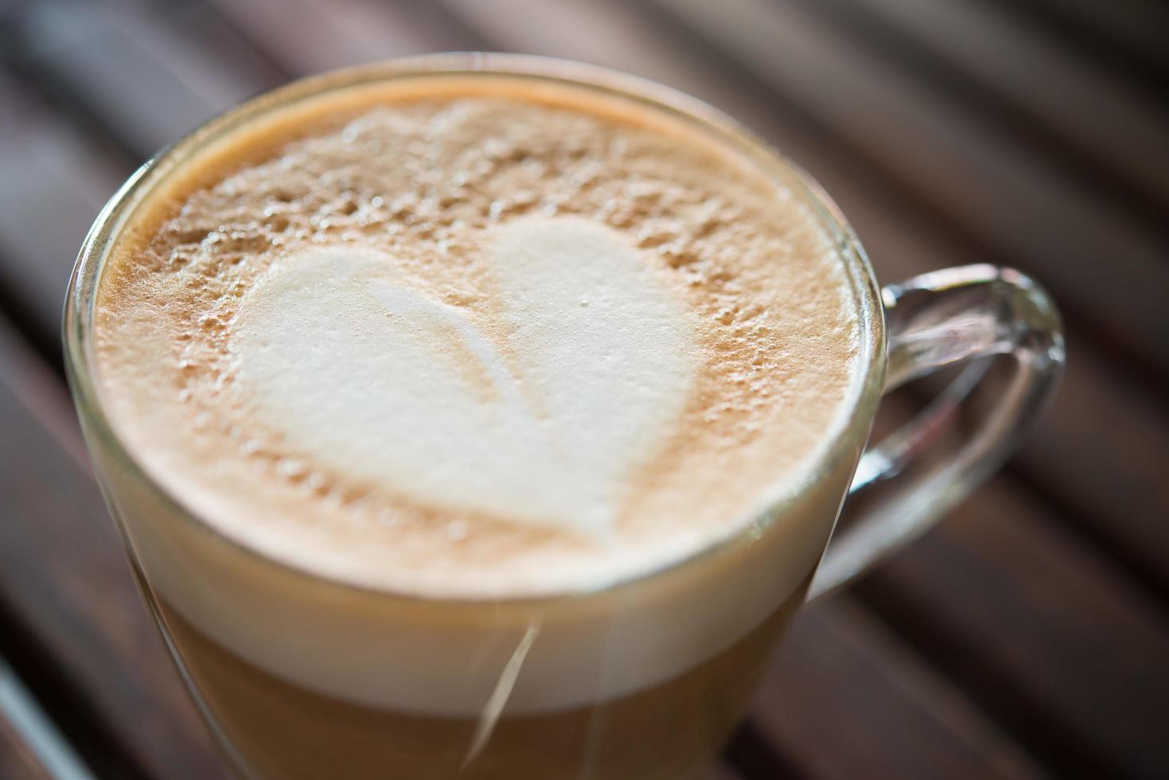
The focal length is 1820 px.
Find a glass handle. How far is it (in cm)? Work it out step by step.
Location: (981, 450)
Edges: (812, 598), (1016, 273)
Apparent size = sqrt((1016 - 812)^2 + (598 - 273)^2) = 384 px
Real size ≈ 4.5 cm
Distance = focal length * real size / apparent size = 1820 * 4.5 / 384 = 21.3 cm
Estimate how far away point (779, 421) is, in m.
0.17
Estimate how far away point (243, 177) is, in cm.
19.1
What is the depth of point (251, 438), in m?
0.17
